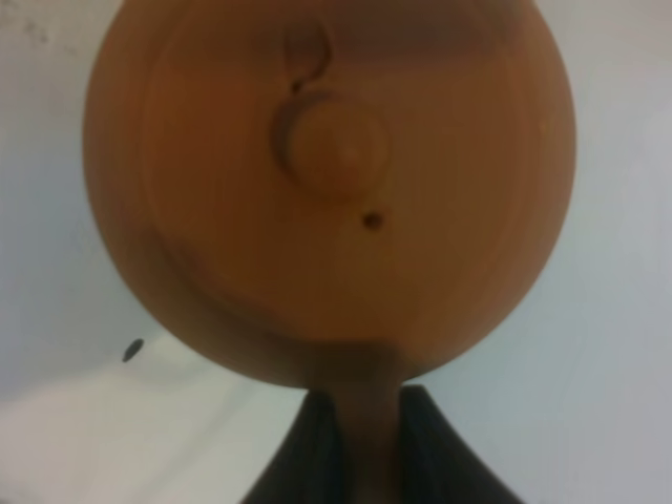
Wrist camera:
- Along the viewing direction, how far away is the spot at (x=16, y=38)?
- 15.7 centimetres.
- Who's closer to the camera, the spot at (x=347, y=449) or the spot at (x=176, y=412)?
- The spot at (x=347, y=449).
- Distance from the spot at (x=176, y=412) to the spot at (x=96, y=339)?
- 6.9 centimetres.
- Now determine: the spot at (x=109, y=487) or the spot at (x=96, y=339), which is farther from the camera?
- The spot at (x=109, y=487).
